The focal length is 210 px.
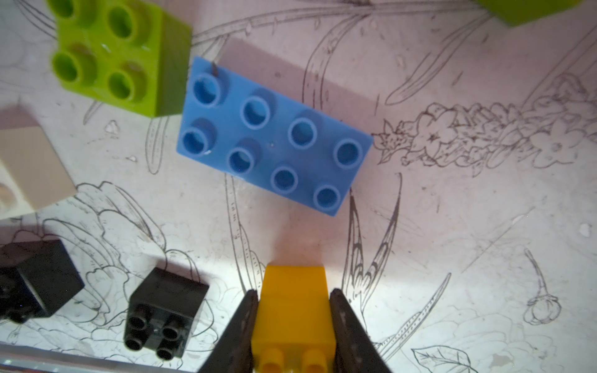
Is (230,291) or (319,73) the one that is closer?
(319,73)

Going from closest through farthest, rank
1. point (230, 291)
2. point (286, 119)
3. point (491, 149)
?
point (286, 119) < point (491, 149) < point (230, 291)

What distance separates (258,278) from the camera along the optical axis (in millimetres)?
118

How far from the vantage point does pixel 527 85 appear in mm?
81

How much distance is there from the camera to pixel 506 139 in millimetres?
88

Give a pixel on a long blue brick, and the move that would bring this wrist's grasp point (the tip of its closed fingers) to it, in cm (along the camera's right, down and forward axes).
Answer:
(275, 139), offset (-0.7, -6.4, -2.3)

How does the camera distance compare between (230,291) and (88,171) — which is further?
(230,291)

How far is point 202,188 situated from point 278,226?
0.133ft

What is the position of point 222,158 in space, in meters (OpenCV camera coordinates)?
(-0.025, -0.008, 0.075)

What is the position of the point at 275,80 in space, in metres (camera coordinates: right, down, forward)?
(-0.007, -0.038, 0.084)

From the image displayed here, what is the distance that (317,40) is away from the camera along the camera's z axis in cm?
7.9

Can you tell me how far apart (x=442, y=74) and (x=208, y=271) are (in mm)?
141

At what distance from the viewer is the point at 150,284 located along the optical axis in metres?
0.109

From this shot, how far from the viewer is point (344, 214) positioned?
0.336 ft

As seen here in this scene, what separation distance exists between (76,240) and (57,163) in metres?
0.043

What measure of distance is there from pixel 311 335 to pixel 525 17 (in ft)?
0.410

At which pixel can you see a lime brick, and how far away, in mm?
(120, 55), 65 mm

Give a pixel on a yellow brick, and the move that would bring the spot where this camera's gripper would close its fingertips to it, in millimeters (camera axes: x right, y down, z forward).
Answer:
(292, 310), offset (-1, -2, -9)

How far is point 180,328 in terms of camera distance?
0.338 feet

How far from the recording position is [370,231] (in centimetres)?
10.5
